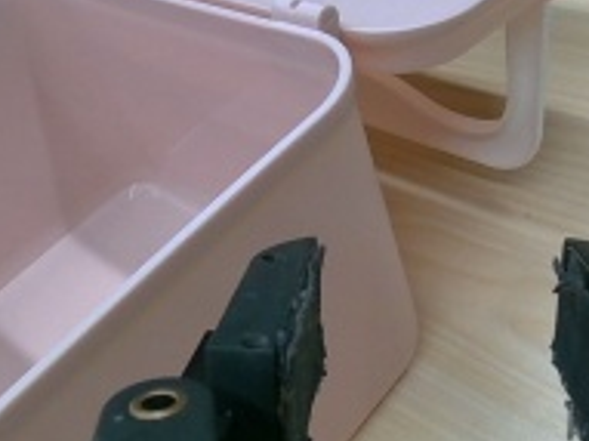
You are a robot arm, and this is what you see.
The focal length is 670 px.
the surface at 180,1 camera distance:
231 mm
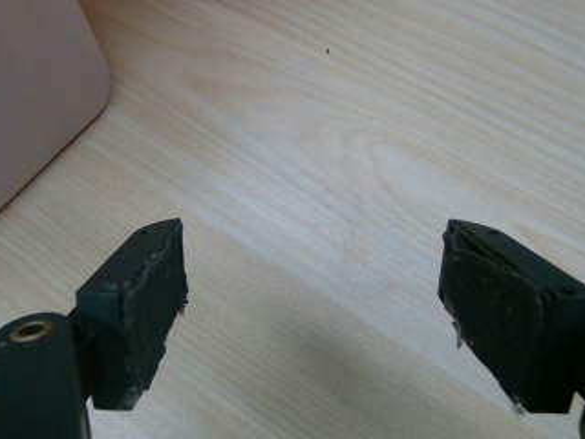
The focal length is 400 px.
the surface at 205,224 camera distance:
160 mm
